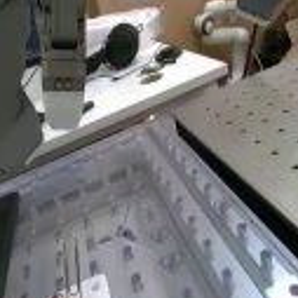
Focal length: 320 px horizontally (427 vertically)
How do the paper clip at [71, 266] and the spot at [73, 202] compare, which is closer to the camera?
It looks like the paper clip at [71, 266] is nearer.

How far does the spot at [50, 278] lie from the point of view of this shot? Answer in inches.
Roughly 9 inches.

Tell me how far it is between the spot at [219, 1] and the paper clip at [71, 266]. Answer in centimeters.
Close to 255 centimeters.

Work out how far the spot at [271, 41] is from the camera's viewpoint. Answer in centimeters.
I'd say 297 centimeters.

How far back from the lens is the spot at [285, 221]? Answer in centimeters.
Depth: 22 centimeters.

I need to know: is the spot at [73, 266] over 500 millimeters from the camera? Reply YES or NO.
NO

